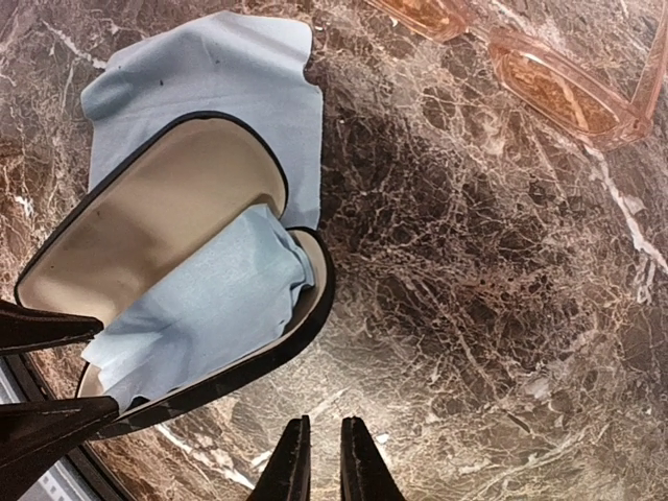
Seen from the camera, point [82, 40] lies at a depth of 0.178 m.
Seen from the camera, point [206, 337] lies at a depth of 0.146 m.
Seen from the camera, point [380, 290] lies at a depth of 0.148 m.
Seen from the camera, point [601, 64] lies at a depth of 0.121 m.
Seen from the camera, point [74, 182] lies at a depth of 0.180 m.
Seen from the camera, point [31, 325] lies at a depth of 0.090 m.
